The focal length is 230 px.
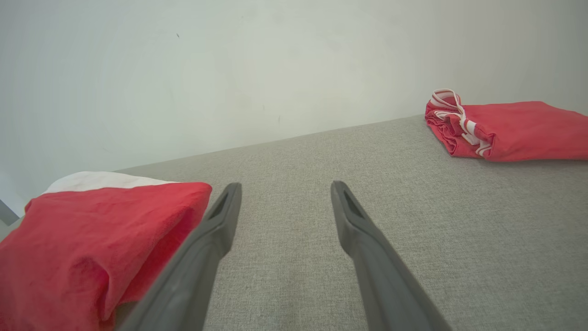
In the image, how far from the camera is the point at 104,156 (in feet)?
2.359

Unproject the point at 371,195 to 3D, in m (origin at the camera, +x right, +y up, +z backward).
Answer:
(0.085, -0.014, -0.250)

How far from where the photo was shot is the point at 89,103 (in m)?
0.634

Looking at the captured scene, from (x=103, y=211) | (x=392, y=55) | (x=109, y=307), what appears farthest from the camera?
(x=392, y=55)

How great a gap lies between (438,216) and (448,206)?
19 mm

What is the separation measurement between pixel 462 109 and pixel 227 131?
21.75 inches

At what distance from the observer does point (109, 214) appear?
0.202 m

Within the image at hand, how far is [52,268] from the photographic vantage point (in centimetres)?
15.2

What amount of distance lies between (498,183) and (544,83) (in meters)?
0.554

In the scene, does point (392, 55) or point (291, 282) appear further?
point (392, 55)

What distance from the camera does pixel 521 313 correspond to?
13.8 cm

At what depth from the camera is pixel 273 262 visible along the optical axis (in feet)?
0.677

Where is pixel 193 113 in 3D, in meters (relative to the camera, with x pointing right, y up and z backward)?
(-0.287, 0.196, -0.631)

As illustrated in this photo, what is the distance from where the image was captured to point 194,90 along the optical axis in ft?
1.967

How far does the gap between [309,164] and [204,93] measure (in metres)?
0.435

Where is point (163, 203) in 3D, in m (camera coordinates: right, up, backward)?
(-0.133, -0.021, -0.224)

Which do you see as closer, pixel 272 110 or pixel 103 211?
pixel 103 211

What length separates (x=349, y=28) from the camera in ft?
1.654

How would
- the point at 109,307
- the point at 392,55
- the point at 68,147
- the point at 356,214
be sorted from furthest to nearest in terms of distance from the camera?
the point at 68,147 → the point at 392,55 → the point at 109,307 → the point at 356,214

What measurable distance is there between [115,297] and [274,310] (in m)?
0.123

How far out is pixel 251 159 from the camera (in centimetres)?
39.2

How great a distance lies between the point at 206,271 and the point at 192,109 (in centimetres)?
65.6
